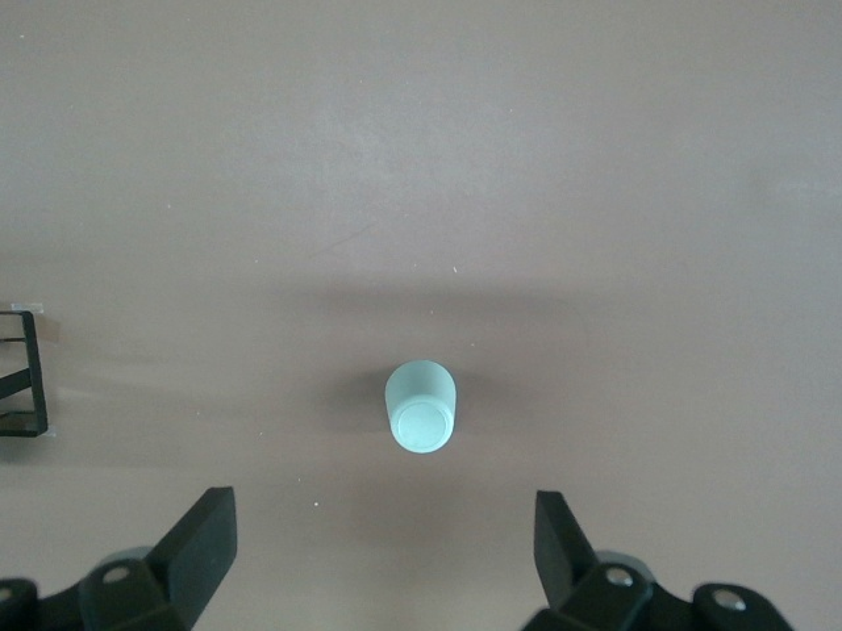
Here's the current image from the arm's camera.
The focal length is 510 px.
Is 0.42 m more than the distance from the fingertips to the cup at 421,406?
yep
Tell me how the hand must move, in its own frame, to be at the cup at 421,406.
0.011 m to the right / 0.051 m down / 0.280 m forward
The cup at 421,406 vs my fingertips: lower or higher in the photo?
higher
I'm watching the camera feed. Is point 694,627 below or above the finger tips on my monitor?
below
